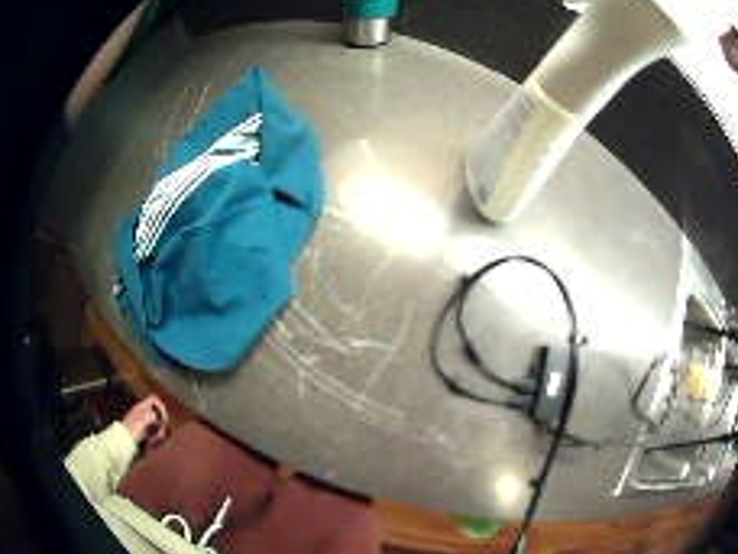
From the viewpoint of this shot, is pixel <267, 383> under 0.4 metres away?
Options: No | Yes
Yes

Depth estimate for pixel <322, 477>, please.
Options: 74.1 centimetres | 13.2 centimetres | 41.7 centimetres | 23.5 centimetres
23.5 centimetres

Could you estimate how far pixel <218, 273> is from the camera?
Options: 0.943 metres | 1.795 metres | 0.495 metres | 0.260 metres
0.260 metres

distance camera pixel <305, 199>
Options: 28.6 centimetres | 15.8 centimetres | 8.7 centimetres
28.6 centimetres

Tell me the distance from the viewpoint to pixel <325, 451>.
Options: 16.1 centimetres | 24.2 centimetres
24.2 centimetres

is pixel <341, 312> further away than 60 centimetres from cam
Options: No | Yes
No

